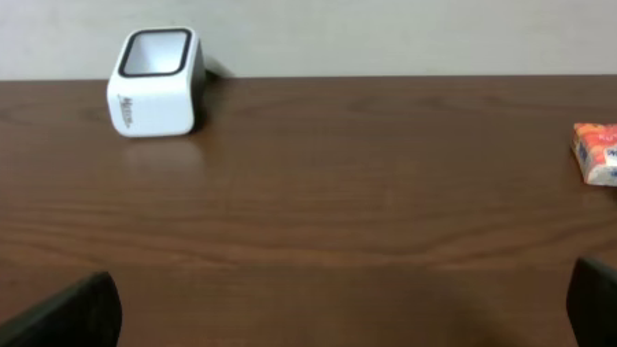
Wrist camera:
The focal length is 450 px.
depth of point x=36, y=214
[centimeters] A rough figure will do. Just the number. 40
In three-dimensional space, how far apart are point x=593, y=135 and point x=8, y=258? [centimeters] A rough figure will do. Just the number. 51
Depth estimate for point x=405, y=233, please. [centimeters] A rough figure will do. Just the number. 35
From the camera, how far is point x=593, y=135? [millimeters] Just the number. 402
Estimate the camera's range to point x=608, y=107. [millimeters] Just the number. 498
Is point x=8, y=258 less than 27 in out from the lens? Yes
